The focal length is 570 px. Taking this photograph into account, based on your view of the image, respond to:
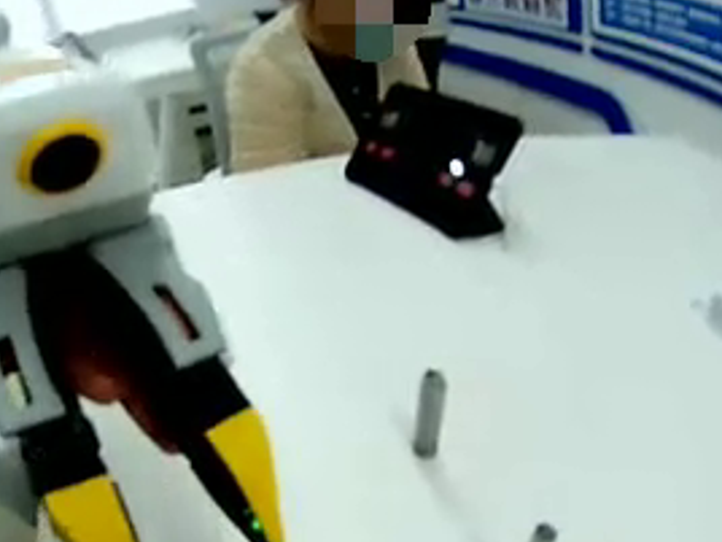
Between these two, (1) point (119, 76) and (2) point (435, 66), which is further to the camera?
(2) point (435, 66)

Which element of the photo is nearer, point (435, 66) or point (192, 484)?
point (192, 484)

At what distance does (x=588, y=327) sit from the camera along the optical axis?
456 mm

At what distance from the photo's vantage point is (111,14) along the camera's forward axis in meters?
3.776

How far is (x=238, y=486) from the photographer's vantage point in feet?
0.520

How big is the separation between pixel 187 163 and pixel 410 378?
187.9 cm

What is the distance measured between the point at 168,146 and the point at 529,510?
1.919 meters

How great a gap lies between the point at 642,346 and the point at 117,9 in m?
4.403

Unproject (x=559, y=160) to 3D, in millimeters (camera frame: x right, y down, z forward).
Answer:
(311, -181, 833)

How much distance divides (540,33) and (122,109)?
3.273 m

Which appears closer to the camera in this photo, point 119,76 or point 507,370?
point 119,76

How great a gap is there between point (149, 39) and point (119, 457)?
4.351 meters

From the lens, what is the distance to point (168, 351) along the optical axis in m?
0.172

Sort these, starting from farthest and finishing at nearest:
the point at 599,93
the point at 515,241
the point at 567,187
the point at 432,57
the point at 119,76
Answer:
the point at 599,93 → the point at 432,57 → the point at 567,187 → the point at 515,241 → the point at 119,76

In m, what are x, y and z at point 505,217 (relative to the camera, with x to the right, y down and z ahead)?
(0.167, -0.067, 0.638)

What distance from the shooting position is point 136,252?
18.9 cm

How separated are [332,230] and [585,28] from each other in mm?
2647

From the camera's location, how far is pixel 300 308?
0.472m

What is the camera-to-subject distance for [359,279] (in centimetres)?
51.4

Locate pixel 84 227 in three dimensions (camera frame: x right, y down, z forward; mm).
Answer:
(-89, -17, 171)

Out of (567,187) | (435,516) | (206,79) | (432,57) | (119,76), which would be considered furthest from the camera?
(432,57)

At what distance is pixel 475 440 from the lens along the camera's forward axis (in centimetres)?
34.3

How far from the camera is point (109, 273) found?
0.180 m
